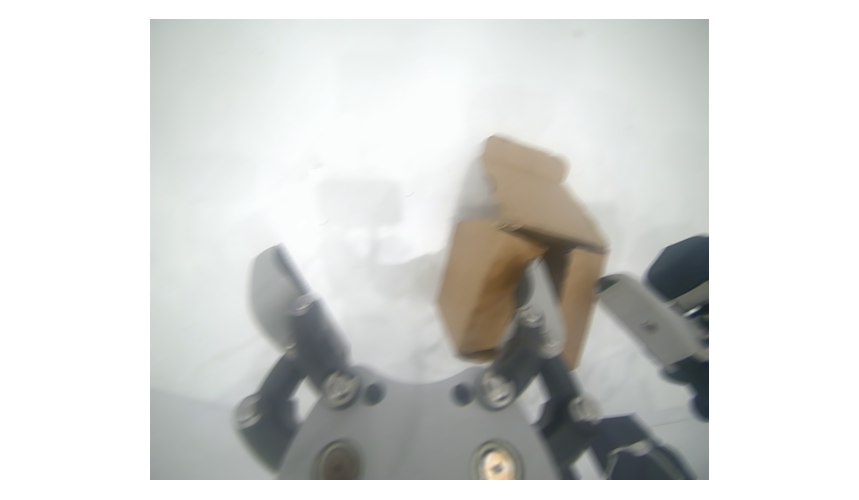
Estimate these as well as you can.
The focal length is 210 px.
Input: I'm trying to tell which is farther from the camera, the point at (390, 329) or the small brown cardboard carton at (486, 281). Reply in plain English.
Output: I'd go with the point at (390, 329).
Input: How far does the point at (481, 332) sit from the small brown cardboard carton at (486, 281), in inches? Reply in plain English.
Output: approx 1.3 inches
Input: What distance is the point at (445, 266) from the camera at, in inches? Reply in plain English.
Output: About 7.7 inches from the camera.
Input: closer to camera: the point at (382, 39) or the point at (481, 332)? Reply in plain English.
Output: The point at (481, 332), I think.
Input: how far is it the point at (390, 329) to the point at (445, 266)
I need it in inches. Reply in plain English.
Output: Roughly 3.1 inches in a straight line.
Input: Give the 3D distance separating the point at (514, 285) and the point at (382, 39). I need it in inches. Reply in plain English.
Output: It comes to 9.0 inches.
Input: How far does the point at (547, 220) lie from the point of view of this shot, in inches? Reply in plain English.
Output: Estimated at 4.8 inches.
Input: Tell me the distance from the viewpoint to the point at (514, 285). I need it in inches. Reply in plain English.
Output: Close to 5.0 inches.
